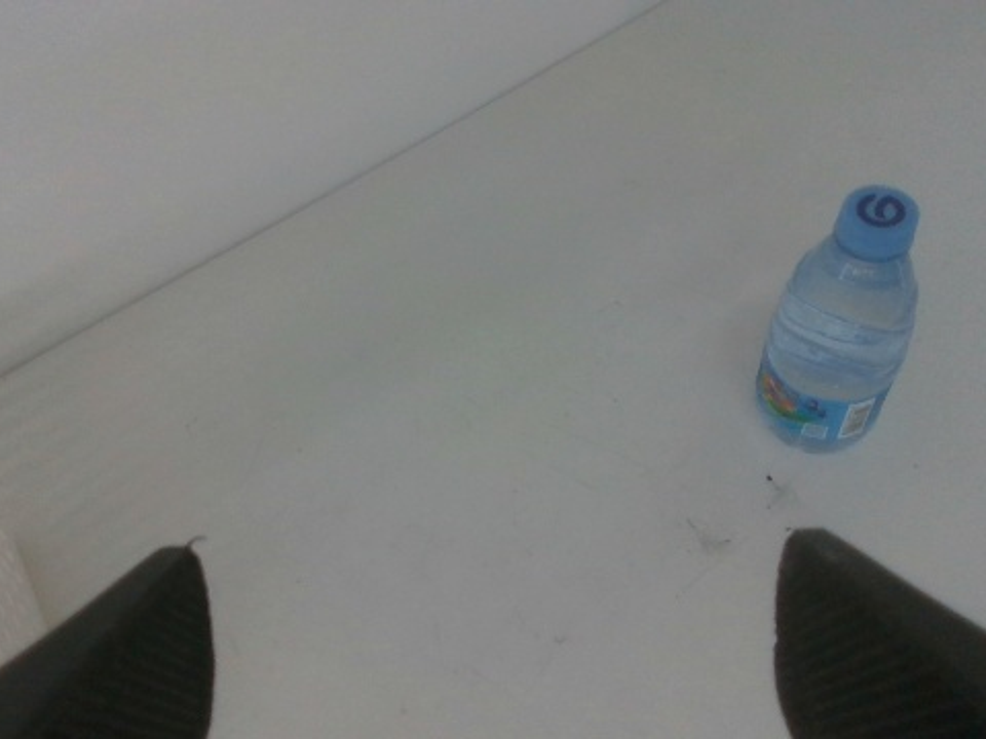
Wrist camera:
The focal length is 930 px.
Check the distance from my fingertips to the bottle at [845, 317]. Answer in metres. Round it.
It measures 0.36m.

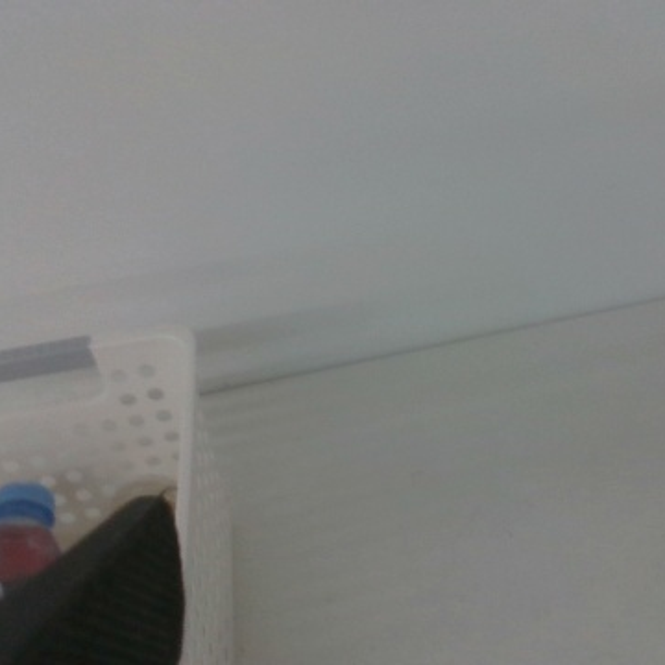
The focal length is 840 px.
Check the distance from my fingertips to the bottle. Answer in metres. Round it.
It measures 0.37m.

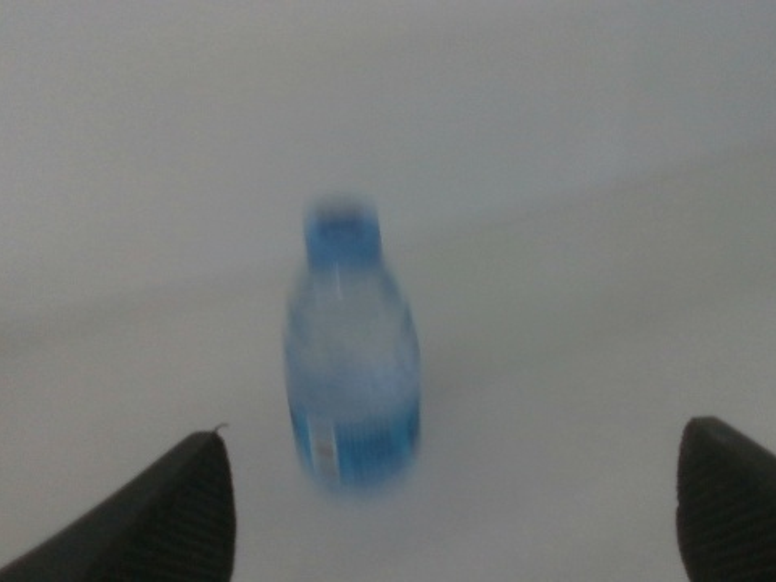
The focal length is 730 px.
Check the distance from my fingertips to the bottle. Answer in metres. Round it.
It measures 0.21m.

